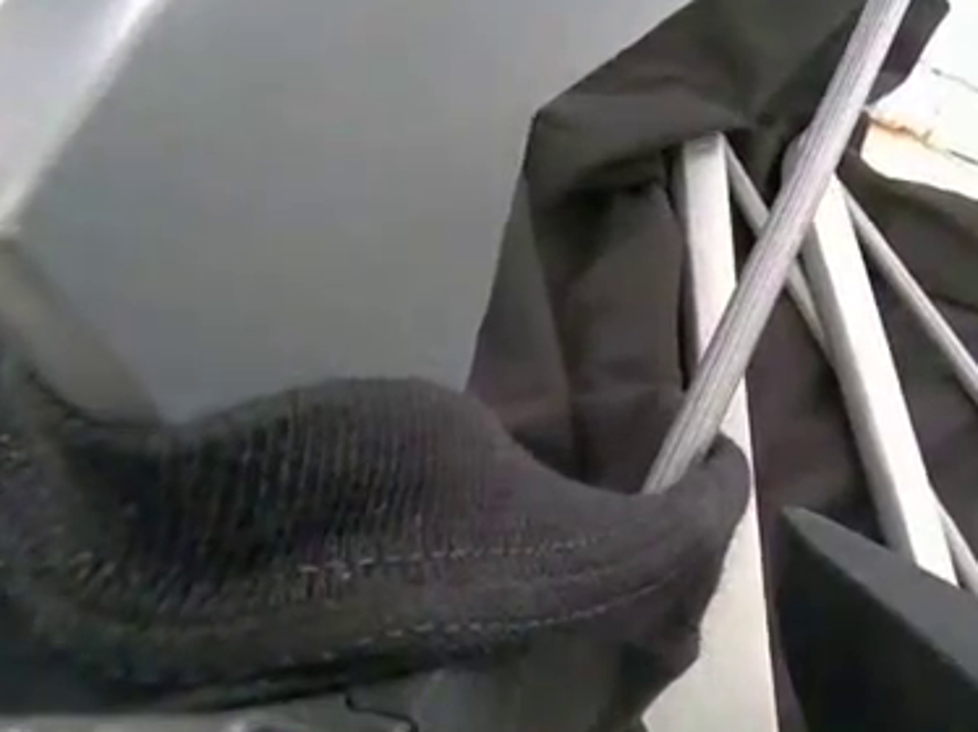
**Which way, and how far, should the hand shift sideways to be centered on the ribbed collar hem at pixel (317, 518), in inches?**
Left 1.4 inches

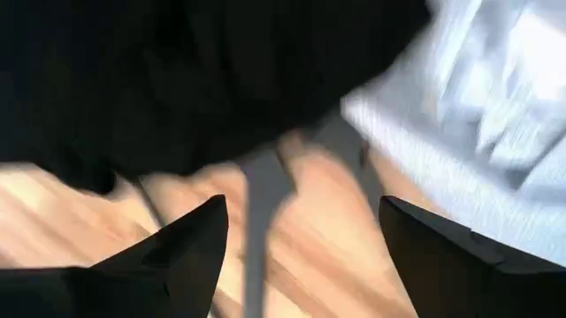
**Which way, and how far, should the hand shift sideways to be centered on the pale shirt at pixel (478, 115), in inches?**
Right 4.5 inches

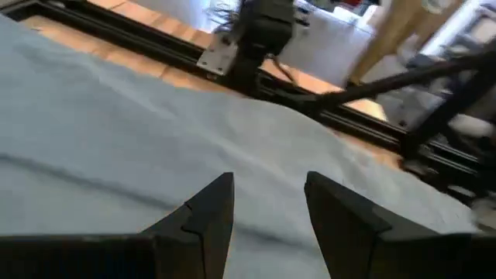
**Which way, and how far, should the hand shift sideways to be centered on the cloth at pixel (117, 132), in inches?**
Left 6.2 inches

